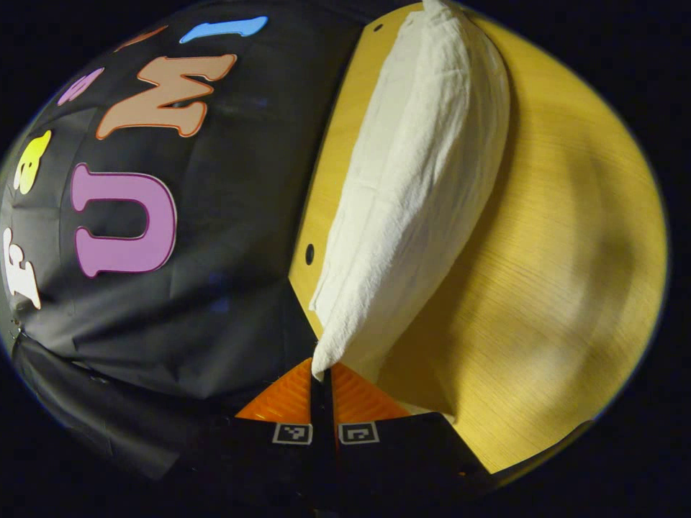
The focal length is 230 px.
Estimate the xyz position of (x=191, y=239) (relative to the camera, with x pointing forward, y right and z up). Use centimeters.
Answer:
(44.9, -35.8, 5.3)

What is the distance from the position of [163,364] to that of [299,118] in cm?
86.2

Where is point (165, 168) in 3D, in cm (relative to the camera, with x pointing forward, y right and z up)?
(34.3, -37.7, 22.5)

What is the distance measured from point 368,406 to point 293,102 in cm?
64.3

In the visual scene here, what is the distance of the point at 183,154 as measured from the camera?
35.5 cm

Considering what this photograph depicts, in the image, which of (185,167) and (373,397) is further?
(185,167)

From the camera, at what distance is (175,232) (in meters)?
0.418

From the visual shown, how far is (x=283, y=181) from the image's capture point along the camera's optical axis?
0.531 m

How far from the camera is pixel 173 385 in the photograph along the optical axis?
0.466m

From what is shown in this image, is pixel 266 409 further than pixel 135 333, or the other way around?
pixel 135 333

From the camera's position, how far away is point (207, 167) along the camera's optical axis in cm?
40.4

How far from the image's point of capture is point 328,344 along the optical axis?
0.369 ft

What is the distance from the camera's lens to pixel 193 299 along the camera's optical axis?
49.3cm

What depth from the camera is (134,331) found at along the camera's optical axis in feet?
1.276

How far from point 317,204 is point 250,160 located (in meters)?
0.204

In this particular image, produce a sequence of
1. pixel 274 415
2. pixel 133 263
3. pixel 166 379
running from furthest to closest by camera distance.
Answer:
pixel 166 379 → pixel 133 263 → pixel 274 415

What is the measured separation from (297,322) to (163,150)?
0.656 meters
